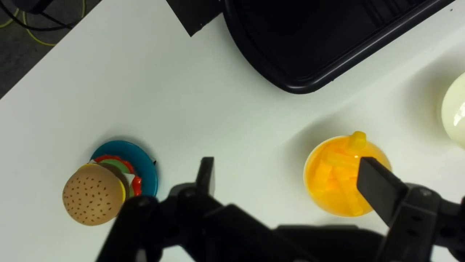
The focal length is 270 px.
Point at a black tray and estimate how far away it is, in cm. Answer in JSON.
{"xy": [296, 85], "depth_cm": 26.0}
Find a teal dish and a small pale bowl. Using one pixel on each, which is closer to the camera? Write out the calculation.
Teal dish: at (147, 171), depth ≈ 32.3 cm
Small pale bowl: at (307, 169), depth ≈ 27.0 cm
Compare the depths: 27.0 < 32.3
Closer: small pale bowl
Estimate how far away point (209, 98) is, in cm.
31.0
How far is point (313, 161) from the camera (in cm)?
26.7
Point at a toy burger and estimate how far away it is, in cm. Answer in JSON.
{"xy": [94, 194], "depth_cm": 27.9}
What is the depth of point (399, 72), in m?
0.270
